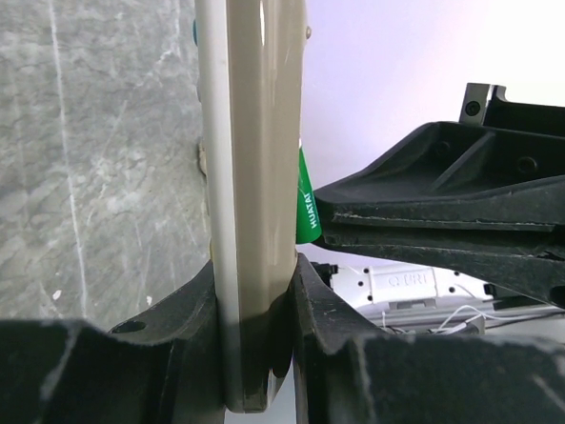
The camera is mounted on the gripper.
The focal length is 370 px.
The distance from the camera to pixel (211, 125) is 76 millimeters.
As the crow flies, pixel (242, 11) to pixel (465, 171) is 96 millimeters.
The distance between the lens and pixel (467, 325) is 737 millimeters.
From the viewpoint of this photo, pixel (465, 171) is 128 millimeters away.
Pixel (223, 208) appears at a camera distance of 83 millimeters.
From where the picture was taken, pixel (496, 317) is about 758 millimeters away.
